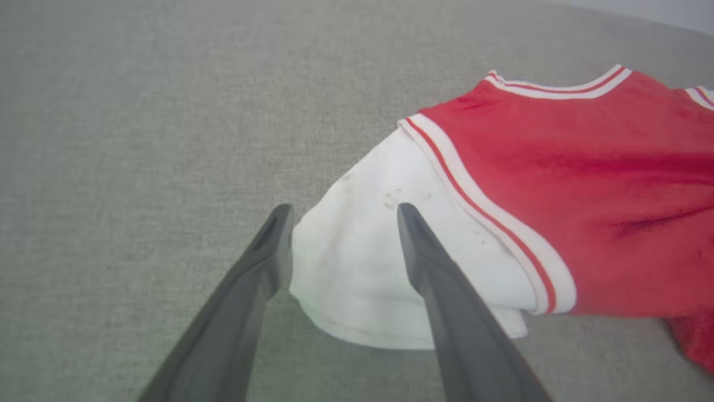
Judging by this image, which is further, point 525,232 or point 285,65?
point 285,65

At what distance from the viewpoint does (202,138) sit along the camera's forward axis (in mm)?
165

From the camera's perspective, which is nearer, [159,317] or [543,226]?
[159,317]

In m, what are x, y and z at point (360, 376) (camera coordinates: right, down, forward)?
(0.003, 0.085, 0.125)

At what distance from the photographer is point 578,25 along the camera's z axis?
30.0 cm

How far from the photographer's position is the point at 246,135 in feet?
0.555

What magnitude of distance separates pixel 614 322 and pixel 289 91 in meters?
0.248

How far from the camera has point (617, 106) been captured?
219 mm

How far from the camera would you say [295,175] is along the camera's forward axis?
159 mm

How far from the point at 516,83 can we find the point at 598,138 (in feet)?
0.239

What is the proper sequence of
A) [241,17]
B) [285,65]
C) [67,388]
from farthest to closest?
[241,17], [285,65], [67,388]

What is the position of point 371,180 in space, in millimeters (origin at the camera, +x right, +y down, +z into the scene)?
(10, -7, 161)

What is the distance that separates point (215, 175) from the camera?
155mm

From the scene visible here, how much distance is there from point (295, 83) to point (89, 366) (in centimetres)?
19.1

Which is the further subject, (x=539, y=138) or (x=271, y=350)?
(x=539, y=138)

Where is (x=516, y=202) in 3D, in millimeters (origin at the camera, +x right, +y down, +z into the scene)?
(96, 6, 159)

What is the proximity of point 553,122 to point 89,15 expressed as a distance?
39.0cm

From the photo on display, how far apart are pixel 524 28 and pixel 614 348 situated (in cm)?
29.2

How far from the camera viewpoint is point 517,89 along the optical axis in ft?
0.705

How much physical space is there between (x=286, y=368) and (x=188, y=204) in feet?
0.317

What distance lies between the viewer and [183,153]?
15.9 centimetres

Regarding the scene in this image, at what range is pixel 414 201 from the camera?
0.157m

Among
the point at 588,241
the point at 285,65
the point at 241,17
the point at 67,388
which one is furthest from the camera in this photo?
the point at 241,17
